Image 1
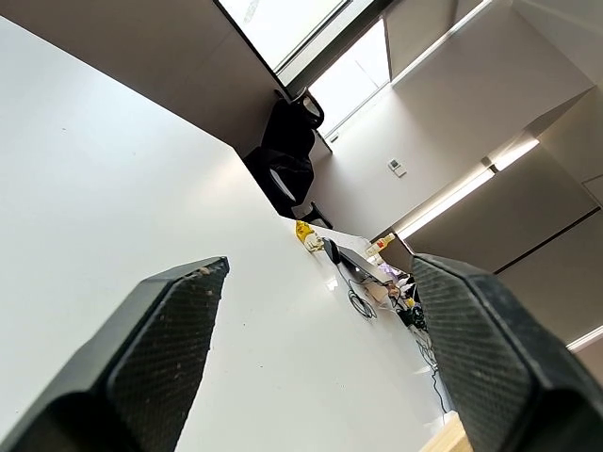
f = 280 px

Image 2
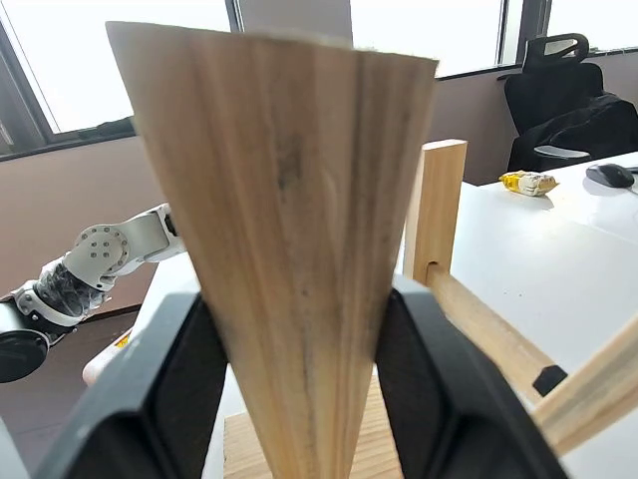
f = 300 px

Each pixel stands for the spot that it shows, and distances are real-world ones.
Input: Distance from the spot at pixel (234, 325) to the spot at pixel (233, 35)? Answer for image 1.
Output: About 1.310 m
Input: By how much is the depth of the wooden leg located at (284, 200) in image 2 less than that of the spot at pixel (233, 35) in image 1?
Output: 1.129 m
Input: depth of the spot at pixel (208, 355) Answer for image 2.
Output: About 0.078 m
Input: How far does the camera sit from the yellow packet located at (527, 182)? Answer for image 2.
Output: About 0.655 m
